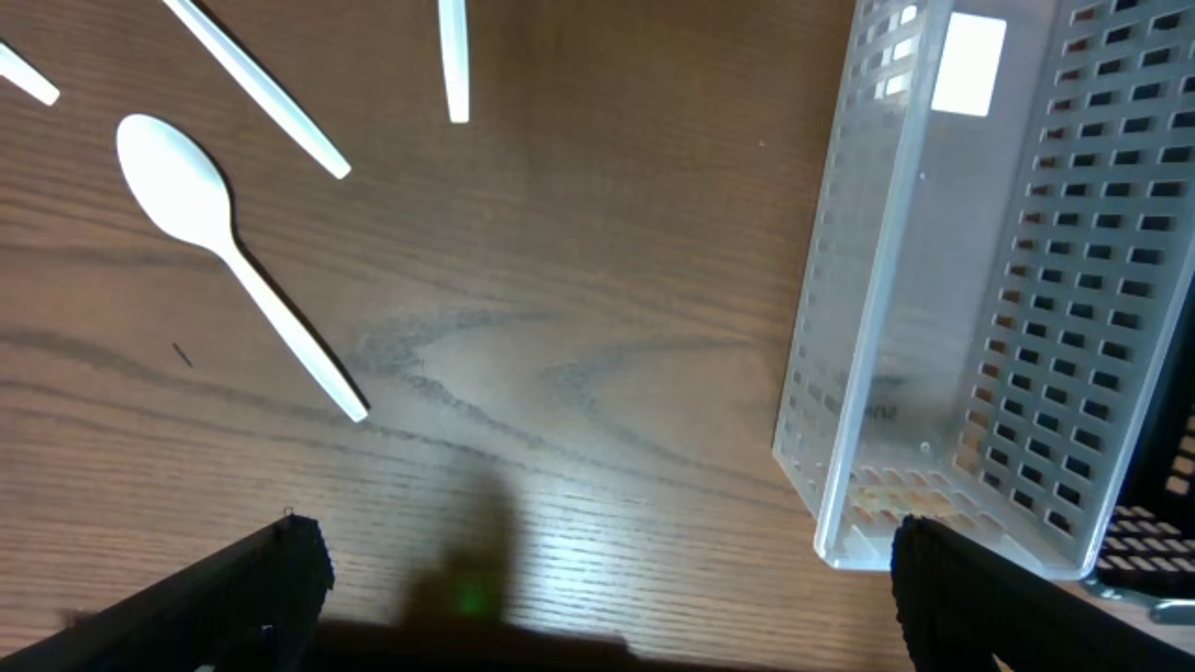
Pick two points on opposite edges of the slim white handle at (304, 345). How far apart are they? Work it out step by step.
Actual size ≈ 10.0 cm
Edges: (228, 252), (364, 418)
Size in the image = √((364 − 228)² + (418 − 252)²) = 215 px
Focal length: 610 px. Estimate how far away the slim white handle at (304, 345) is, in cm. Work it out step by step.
Depth = focal length × actual size ÷ size in the image = 610 × 10.0 ÷ 215 = 28.4 cm
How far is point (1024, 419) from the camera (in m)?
0.292
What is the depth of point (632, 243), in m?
0.301
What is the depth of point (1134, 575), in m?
0.282
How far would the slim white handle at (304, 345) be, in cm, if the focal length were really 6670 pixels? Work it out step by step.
Depth = focal length × actual size ÷ size in the image = 6670 × 10.0 ÷ 215 = 310.2 cm
